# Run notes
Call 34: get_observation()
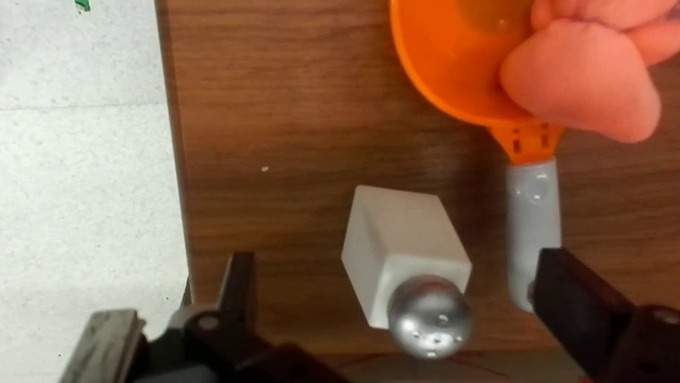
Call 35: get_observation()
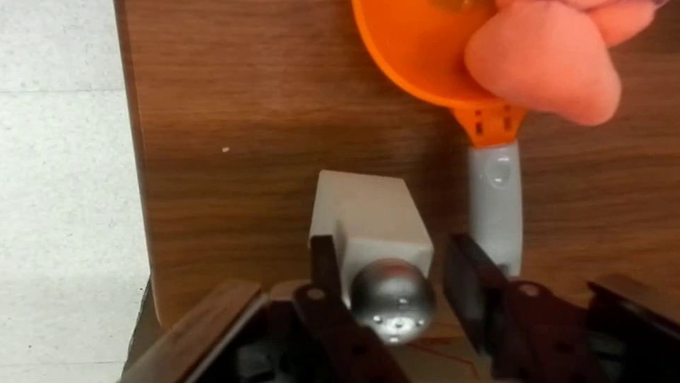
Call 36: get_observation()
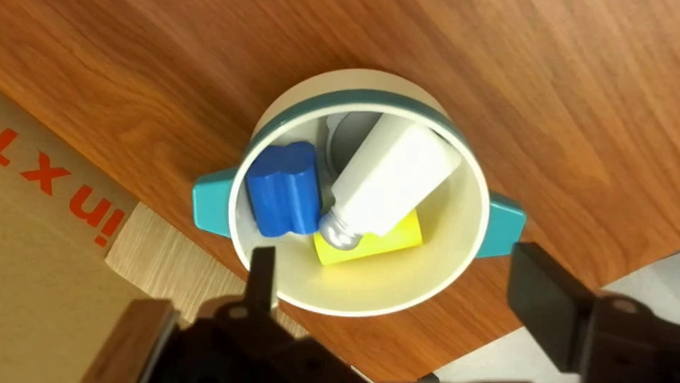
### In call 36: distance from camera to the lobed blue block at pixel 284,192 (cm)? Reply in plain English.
Along the camera's viewing axis, the lobed blue block at pixel 284,192 is 27.0 cm out.

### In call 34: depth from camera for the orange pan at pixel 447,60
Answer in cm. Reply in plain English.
In camera coordinates, the orange pan at pixel 447,60 has a depth of 19.3 cm.

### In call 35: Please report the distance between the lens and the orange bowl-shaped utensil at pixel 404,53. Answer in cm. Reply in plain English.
The orange bowl-shaped utensil at pixel 404,53 is at a depth of 18.3 cm.

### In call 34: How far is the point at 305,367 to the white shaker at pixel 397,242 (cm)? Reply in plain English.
The distance of the point at 305,367 from the white shaker at pixel 397,242 is about 8.9 cm.

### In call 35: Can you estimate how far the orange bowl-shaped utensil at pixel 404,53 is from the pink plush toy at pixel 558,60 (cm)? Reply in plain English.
The Euclidean distance from the pink plush toy at pixel 558,60 to the orange bowl-shaped utensil at pixel 404,53 measures 5.0 cm.

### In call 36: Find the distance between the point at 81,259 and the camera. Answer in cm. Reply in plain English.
The distance from the camera to the point at 81,259 is 29.9 cm.

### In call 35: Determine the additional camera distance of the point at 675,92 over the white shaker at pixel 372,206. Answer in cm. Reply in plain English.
The point at 675,92 sits deeper in the scene than the white shaker at pixel 372,206, by 3.9 cm.

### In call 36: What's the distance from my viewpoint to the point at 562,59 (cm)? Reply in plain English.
Relative to the camera, the point at 562,59 sits at a depth of 27.3 cm.

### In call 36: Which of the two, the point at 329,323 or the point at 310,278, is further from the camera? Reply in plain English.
When the point at 329,323 and the point at 310,278 are compared by camera distance, the farther is the point at 329,323.

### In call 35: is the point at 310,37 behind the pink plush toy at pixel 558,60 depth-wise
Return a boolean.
True

